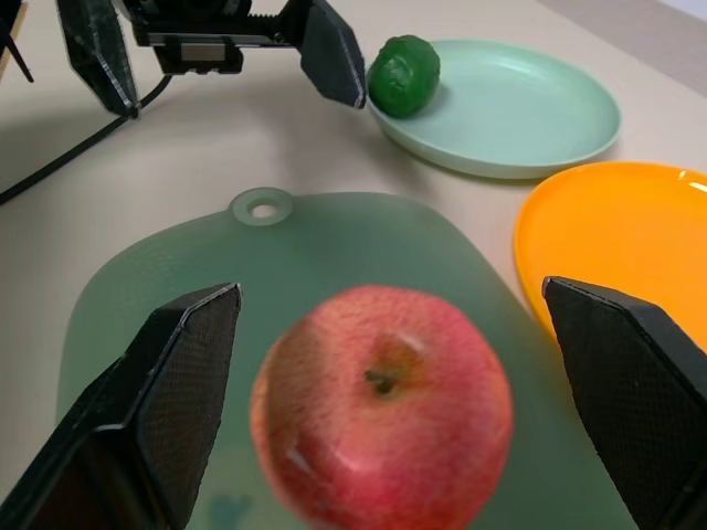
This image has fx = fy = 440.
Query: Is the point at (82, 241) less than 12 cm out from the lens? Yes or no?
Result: no
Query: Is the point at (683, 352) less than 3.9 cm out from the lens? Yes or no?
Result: no
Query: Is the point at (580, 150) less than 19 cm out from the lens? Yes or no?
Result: no
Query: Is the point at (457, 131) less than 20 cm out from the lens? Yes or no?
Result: no
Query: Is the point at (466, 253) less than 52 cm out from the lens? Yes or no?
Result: yes
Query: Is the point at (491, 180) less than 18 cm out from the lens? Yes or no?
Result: no
